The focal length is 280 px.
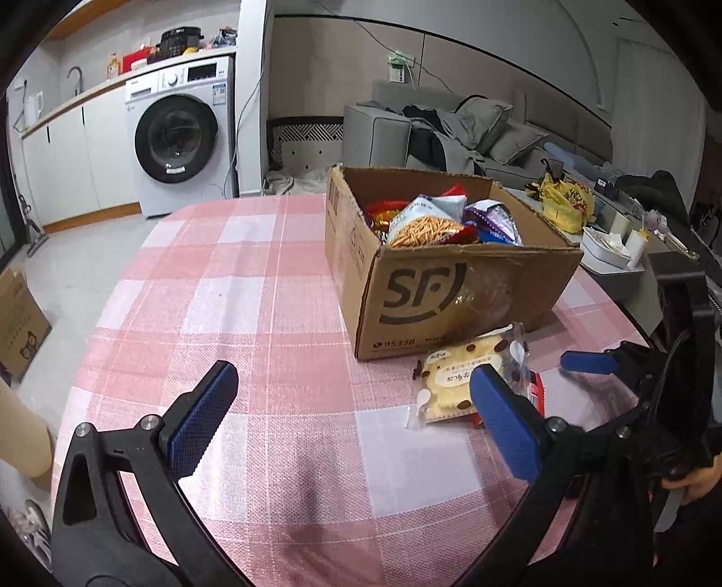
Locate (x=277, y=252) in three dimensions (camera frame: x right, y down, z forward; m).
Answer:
(-0.122, -0.055, 0.433)

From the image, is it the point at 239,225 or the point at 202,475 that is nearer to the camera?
the point at 202,475

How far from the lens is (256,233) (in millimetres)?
476

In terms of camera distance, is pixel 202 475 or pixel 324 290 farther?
pixel 324 290

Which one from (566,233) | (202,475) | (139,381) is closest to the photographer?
(202,475)

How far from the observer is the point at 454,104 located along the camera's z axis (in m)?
2.11

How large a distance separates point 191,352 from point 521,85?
357.0 centimetres

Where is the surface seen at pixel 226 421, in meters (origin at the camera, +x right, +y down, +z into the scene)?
(-0.114, 0.121, 0.211)

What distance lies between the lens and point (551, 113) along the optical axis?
223.1 cm

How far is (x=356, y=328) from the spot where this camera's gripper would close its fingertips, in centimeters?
13.1

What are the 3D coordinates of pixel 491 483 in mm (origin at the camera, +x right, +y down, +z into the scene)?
(121, 174, 179)

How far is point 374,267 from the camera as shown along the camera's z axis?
0.693 feet

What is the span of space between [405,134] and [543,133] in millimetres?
1554

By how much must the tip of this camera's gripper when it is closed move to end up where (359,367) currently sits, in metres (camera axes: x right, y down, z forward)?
(0.006, 0.048, 0.147)

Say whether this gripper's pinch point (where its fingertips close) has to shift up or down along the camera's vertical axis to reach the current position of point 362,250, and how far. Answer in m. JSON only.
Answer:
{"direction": "up", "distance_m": 0.065}

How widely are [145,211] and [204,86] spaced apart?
3.514 ft

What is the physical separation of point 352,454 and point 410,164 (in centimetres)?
183.4

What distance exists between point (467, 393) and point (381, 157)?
1722mm

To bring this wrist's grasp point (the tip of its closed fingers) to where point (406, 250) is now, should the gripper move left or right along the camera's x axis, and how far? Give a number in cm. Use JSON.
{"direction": "right", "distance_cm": 3.9}

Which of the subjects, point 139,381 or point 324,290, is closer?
point 139,381

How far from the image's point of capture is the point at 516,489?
17.1 centimetres

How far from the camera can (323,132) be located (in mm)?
2335

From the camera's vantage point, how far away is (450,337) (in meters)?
0.29

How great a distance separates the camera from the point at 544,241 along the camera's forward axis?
1.041 feet

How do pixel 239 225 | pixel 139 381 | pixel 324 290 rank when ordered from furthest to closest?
pixel 239 225 → pixel 324 290 → pixel 139 381

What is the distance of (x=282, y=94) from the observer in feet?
6.64

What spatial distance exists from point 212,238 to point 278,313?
0.771 feet
